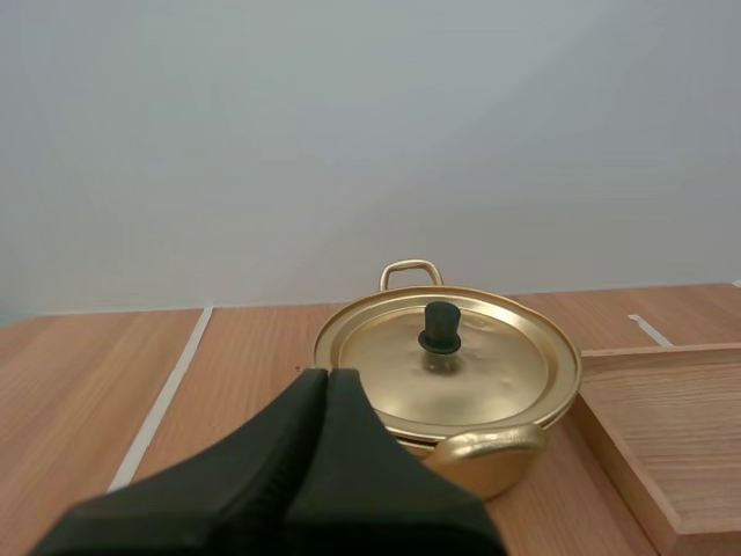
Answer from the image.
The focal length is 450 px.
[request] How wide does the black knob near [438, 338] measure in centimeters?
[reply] 2.0 cm.
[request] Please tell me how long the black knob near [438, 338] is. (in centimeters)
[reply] 3.3 cm.
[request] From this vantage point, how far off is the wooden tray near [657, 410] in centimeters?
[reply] 32.5 cm.
